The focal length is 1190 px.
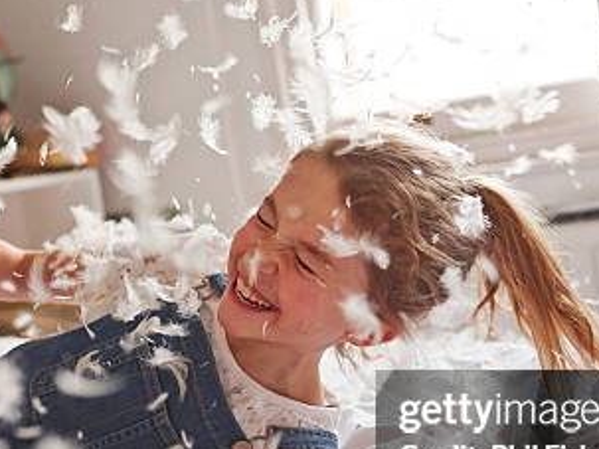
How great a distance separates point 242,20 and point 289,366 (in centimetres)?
153

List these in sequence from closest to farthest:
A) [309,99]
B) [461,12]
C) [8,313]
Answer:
[309,99]
[461,12]
[8,313]

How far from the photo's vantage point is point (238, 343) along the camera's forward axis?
4.30 ft

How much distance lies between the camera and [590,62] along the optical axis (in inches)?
93.7

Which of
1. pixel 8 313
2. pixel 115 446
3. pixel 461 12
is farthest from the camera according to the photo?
pixel 8 313

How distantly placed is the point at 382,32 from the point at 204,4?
22.3 inches

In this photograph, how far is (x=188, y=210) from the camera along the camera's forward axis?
2.71m

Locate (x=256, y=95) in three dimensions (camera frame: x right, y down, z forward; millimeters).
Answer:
(-98, -286, 2670)

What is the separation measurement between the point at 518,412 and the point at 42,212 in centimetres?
184

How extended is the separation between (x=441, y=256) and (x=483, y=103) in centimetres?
122

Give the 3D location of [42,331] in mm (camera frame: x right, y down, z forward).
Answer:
(-557, 231, 2551)

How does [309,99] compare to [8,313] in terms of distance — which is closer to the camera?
[309,99]

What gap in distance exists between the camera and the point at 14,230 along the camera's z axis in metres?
2.93

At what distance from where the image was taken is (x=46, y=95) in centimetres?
301

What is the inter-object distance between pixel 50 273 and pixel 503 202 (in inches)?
21.9

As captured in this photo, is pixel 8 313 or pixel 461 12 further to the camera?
pixel 8 313

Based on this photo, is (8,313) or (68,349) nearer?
(68,349)

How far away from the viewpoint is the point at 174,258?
55.7 inches

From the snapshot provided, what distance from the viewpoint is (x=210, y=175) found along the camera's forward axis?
2.79 meters

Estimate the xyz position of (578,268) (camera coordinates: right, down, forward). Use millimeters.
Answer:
(537, 84, 2302)

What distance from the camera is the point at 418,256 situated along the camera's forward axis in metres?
1.24

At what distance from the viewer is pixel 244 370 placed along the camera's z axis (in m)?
1.29

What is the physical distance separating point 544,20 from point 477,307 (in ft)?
3.68
